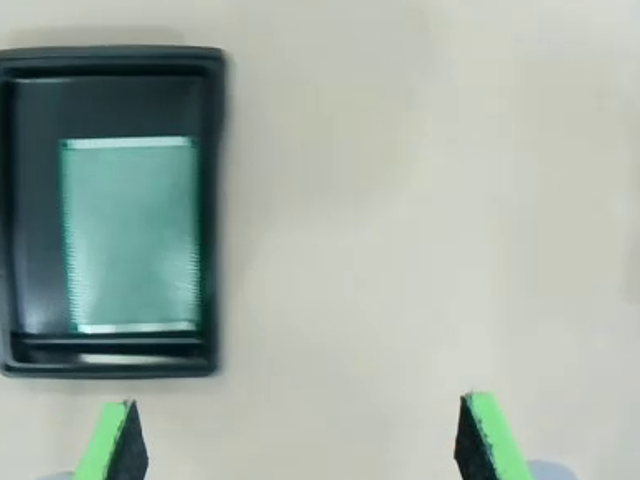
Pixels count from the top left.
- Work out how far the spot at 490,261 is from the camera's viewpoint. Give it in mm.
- 404 millimetres.
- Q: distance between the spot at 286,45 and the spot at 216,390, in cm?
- 22.2 centimetres.
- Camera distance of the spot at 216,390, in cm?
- 37.6 centimetres.
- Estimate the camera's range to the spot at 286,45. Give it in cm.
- 34.4 centimetres.
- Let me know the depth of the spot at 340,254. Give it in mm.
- 377 millimetres.
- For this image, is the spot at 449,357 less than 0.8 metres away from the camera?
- Yep.
